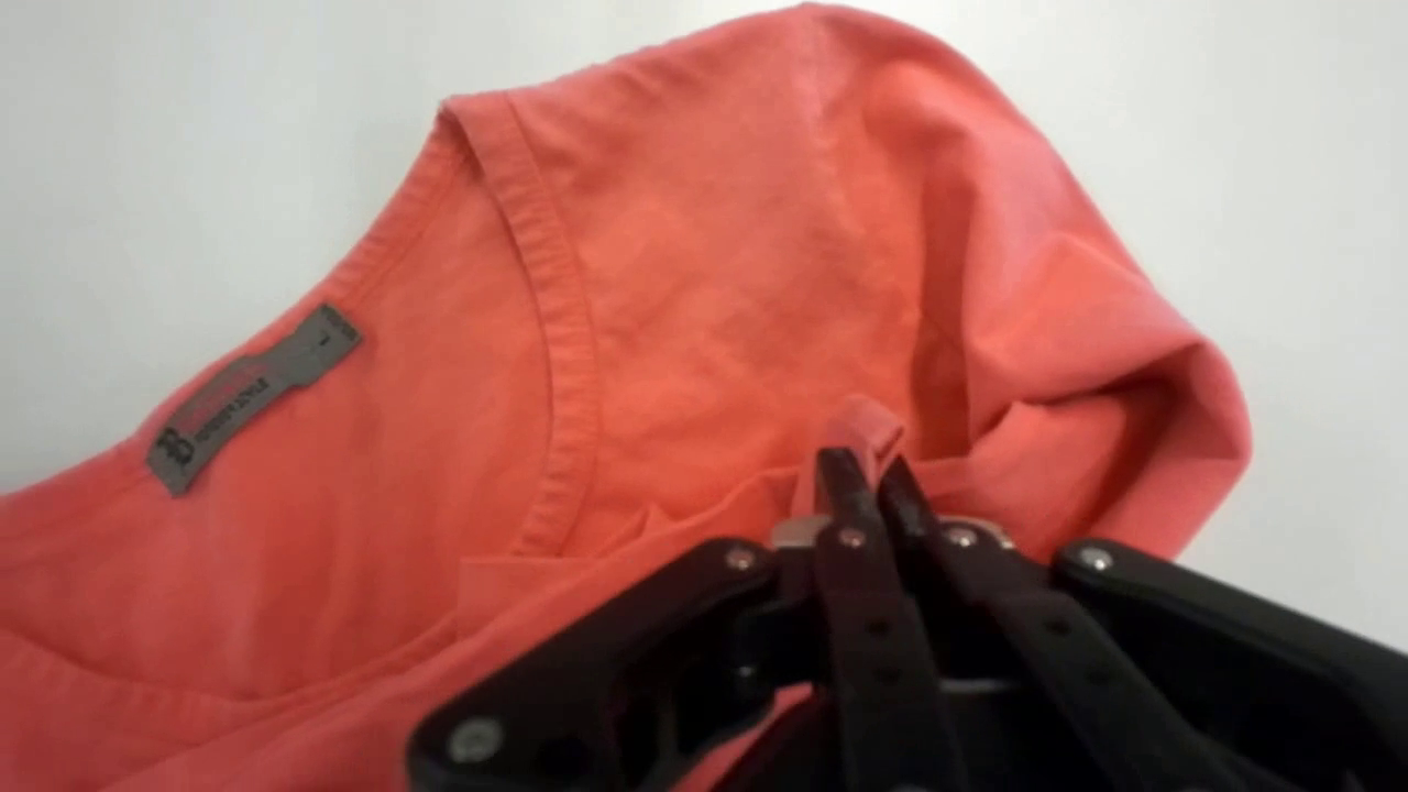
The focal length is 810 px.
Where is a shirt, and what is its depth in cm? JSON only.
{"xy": [730, 251], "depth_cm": 20.9}
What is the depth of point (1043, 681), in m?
0.088
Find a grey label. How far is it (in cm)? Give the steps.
Pixel: (256, 377)
Opposite edges: (153, 472), (340, 314)
Size in the image = √((340 - 153)² + (472 - 314)²) = 245 px
Actual size ≈ 6.3 cm
Depth = focal length × actual size / size in the image = 810 × 6.3 / 245 = 20.8 cm
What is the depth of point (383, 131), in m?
0.208
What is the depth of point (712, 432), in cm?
21.3
